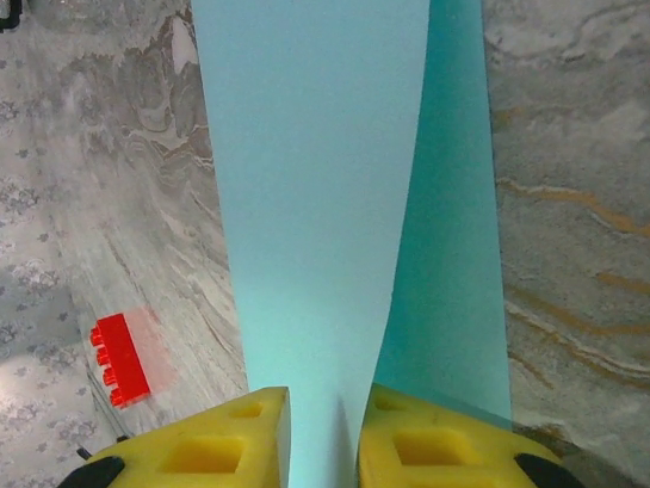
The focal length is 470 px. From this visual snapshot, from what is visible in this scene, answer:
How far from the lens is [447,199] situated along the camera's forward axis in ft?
0.27

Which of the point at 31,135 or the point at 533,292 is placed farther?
the point at 31,135

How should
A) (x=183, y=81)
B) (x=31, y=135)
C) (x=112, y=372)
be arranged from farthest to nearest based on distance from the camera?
(x=31, y=135) > (x=112, y=372) > (x=183, y=81)

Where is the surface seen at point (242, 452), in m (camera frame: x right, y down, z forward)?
(-0.012, 0.030, 0.067)

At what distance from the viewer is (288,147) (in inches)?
4.64

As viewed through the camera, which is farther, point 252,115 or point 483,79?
point 252,115

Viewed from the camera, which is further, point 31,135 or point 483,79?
point 31,135

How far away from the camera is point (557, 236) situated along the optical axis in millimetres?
68

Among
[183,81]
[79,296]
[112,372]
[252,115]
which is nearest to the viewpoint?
[252,115]

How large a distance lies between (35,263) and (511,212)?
68.5 cm

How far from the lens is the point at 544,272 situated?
7.1 cm

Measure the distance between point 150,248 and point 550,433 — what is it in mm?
214

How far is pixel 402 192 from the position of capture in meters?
0.09

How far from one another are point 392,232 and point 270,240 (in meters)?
0.05

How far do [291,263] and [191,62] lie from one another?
0.08m

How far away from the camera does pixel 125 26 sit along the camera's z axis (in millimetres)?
197

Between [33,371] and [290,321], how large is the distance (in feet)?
2.10

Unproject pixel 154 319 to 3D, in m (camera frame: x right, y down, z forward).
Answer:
(-0.101, 0.044, 0.274)

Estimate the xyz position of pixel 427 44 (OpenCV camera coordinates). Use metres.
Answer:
(0.017, -0.034, 0.077)

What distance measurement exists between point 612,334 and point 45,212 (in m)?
0.69

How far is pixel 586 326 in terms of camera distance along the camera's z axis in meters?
0.07

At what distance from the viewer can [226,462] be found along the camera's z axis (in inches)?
2.87

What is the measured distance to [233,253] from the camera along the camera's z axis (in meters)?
0.16
